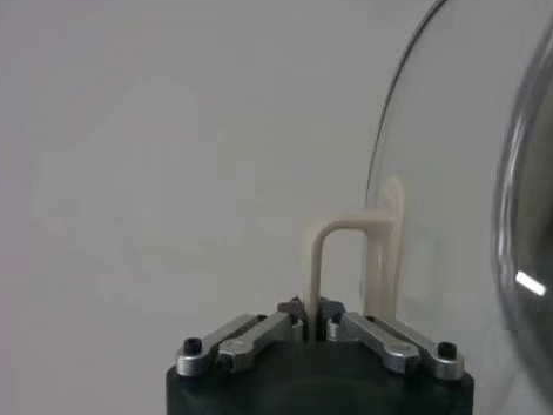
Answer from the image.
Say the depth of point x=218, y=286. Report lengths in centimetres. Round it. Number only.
57
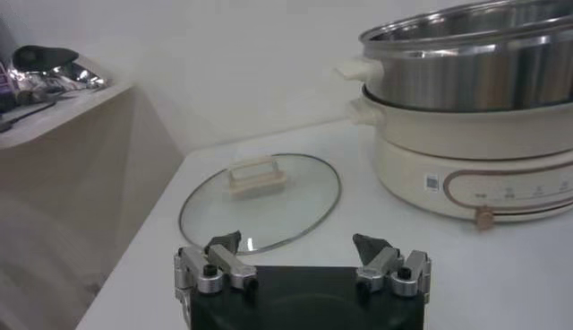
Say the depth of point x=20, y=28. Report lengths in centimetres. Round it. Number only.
63
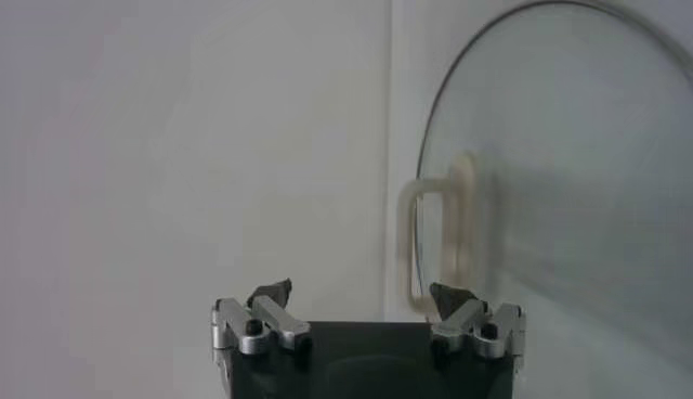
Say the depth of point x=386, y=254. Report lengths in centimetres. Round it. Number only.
52
